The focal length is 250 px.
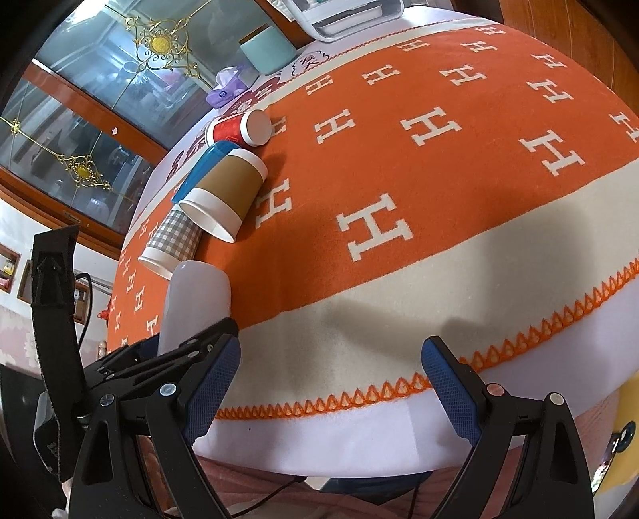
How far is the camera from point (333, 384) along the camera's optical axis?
15.4cm

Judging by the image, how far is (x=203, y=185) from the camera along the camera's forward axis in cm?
20.9

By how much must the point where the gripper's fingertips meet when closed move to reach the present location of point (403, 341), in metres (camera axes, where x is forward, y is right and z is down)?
(0.013, 0.045, 0.005)

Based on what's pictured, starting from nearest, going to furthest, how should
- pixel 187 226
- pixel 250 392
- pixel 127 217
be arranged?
1. pixel 250 392
2. pixel 187 226
3. pixel 127 217

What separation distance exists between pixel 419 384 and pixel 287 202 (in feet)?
0.653

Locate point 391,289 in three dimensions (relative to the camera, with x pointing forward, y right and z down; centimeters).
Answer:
(15.8, 4.1, 1.0)

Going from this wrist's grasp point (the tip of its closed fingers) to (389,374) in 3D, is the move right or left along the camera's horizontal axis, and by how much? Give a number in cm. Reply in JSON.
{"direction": "right", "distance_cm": 3.6}

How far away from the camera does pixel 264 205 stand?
0.253m

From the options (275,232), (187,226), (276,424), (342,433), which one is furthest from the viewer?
(187,226)

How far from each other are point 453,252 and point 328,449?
159mm

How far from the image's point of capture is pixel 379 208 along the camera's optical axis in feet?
0.599

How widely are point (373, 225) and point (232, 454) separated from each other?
24.2cm

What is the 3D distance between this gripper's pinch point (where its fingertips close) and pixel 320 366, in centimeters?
4.4

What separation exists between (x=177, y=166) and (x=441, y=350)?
728mm

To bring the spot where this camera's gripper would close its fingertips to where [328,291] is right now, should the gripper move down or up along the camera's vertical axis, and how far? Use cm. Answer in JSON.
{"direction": "up", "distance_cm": 2.4}

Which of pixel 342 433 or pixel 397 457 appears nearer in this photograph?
pixel 397 457

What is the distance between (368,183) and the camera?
19.6cm

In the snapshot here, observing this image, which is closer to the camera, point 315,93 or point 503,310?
point 503,310

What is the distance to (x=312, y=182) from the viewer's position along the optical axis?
22.9 centimetres

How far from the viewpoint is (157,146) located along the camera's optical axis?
694 millimetres

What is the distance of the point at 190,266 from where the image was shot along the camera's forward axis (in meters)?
0.171

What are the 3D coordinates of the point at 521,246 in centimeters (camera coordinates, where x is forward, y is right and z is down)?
(12.1, 12.4, -1.8)

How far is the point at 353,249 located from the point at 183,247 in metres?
0.210

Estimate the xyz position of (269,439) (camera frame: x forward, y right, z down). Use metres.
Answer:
(0.162, -0.048, 0.134)

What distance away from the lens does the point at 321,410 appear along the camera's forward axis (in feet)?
0.495

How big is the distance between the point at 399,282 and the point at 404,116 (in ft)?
0.574

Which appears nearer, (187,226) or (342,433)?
(342,433)
